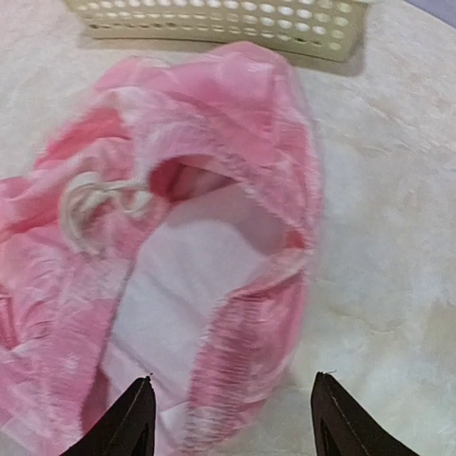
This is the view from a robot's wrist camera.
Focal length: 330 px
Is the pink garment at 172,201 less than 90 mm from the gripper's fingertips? No.
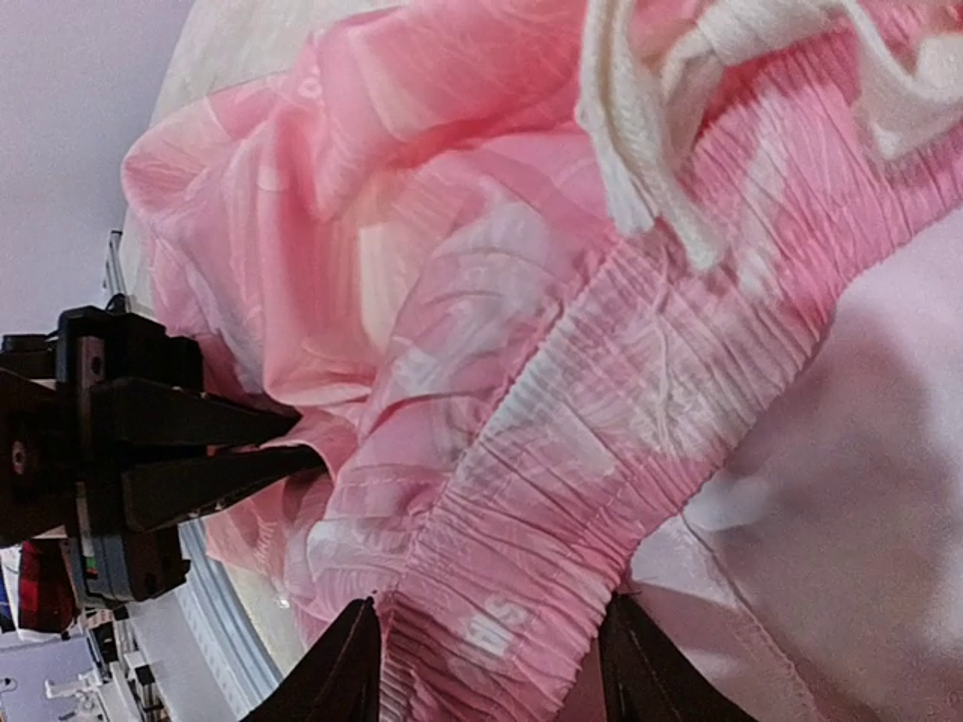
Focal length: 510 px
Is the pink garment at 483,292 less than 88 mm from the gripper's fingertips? Yes.
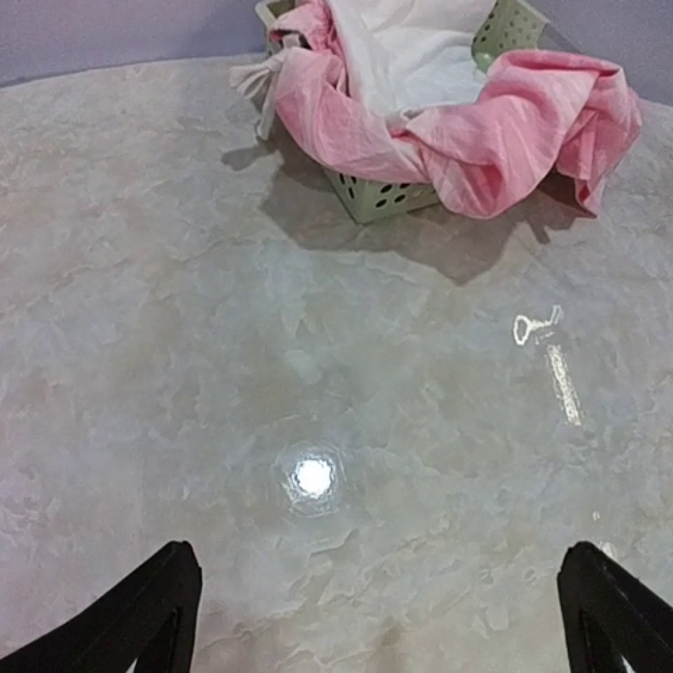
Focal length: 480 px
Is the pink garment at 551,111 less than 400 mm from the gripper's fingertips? Yes.
